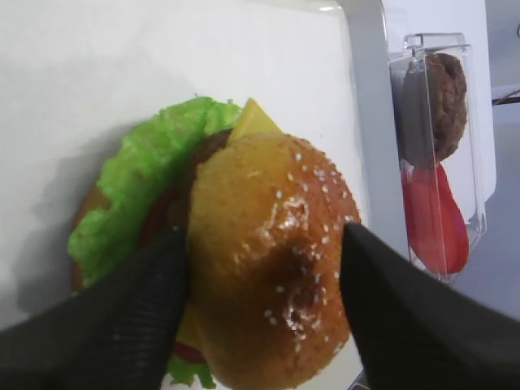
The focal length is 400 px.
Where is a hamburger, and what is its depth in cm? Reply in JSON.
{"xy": [262, 202], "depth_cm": 11.2}
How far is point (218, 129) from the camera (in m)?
0.147
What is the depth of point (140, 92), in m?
0.159
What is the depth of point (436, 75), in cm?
29.3
